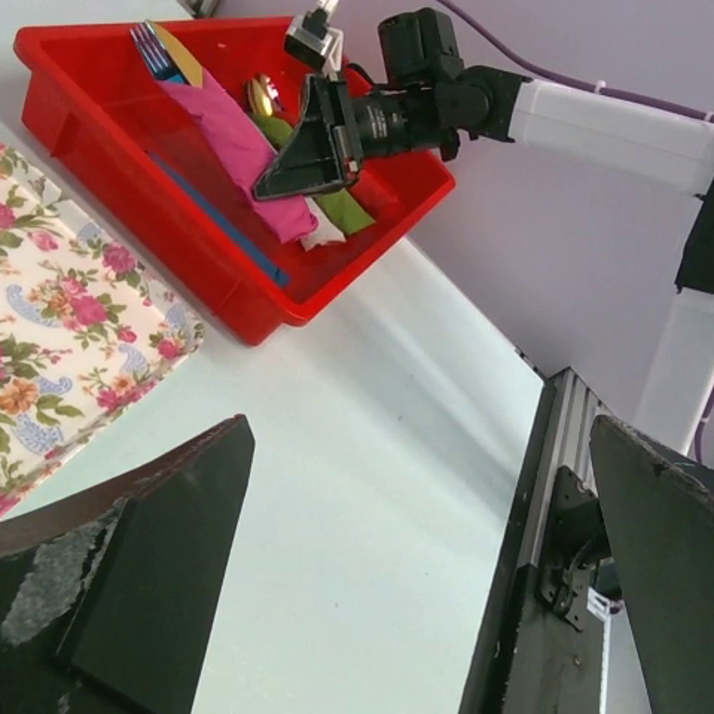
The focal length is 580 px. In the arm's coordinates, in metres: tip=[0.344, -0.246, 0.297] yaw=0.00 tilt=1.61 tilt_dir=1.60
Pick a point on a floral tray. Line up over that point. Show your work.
Floral tray: at (61, 330)
Spot straight below the gripper: (90, 670)
Offset right in the picture ~ -0.094 m
Offset up in the picture ~ 0.198 m
Picture right, in the arm's axes = (cos(yaw), sin(yaw)) = (cos(0.00), sin(0.00)) = (1.000, 0.000)
Picture up, in the arm's axes = (-sin(yaw), cos(yaw)) = (0.000, 1.000)
Move = offset right * picture right + offset up * picture up = -0.094 * (1.000, 0.000) + 0.198 * (0.000, 1.000) = (-0.094, 0.198) m
Goal = tip + move = (0.344, -0.246) + (-0.094, 0.198) = (0.250, -0.048) m
Length of the move = sqrt((-0.094)**2 + 0.198**2) = 0.219 m
Lined up to begin with (within 0.02 m)? 0.219 >= 0.02, so no
